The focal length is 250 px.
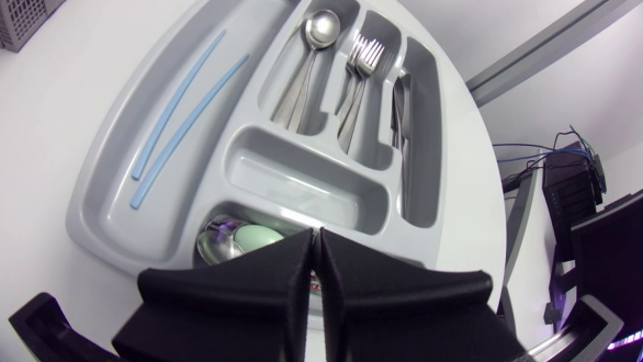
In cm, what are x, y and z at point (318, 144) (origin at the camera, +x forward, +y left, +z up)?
(17.6, 0.2, 2.6)

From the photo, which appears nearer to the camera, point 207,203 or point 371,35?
point 207,203

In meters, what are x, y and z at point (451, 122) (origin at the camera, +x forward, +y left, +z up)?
(0.369, -0.218, 0.096)

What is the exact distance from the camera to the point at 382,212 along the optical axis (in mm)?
197

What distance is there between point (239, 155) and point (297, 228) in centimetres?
6.9

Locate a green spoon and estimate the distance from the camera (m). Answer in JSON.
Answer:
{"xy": [252, 237], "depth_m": 0.164}

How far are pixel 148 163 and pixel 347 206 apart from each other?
166 millimetres

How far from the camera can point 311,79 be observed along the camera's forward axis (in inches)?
9.70

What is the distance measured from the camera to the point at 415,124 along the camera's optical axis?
292mm

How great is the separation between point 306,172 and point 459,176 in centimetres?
25.6

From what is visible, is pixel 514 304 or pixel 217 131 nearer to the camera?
pixel 217 131

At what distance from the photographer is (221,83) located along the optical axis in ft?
0.66

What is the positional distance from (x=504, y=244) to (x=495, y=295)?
0.10 meters

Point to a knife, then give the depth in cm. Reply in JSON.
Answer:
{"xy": [401, 105], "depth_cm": 29.9}

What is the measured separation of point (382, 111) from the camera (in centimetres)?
25.3

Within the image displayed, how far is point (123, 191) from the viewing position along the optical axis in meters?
0.14

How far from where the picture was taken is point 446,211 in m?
0.29

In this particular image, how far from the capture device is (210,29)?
0.20 m

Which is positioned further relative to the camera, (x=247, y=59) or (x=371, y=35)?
(x=371, y=35)
